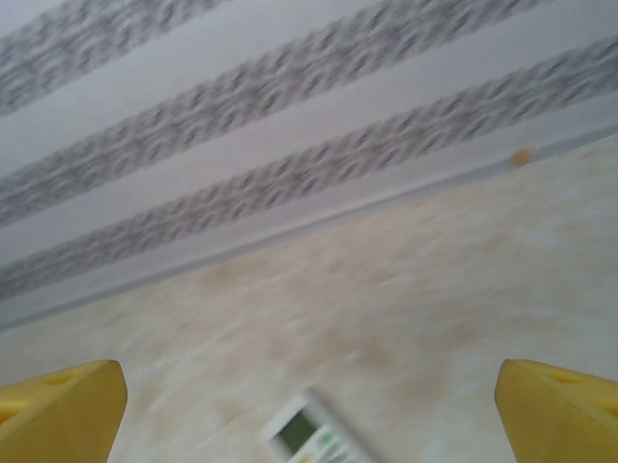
<question>How far forward is the white remote control, measured from the fingertips along where the gripper points?
1. 29.0 cm
2. 15.1 cm
3. 107.9 cm
4. 56.0 cm</question>
<answer>2. 15.1 cm</answer>
<question>By how much, and which way, is the white remote control off to the side of the gripper? Report lengths in cm.</question>
<answer>0.5 cm left</answer>
<question>Need the vertical delta between the gripper's pointing axis and the white remote control in gripper coordinates.
1. 22.5 cm down
2. 22.5 cm up</question>
<answer>1. 22.5 cm down</answer>
